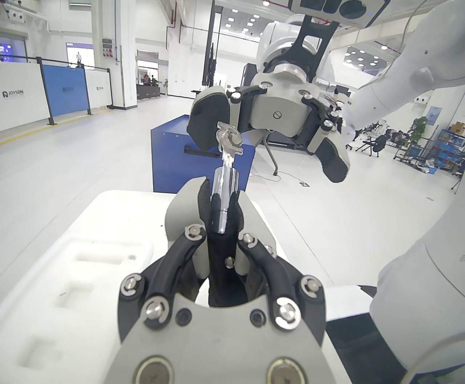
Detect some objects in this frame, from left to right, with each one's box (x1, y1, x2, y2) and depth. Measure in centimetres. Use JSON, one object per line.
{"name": "white foam tray", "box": [0, 191, 174, 384], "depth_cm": 24.1}
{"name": "blue barrier panel", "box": [43, 65, 89, 116], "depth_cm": 336.8}
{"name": "white barrier panel", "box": [85, 69, 112, 108], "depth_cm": 450.1}
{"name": "blue storage shelf", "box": [151, 115, 255, 193], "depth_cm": 71.1}

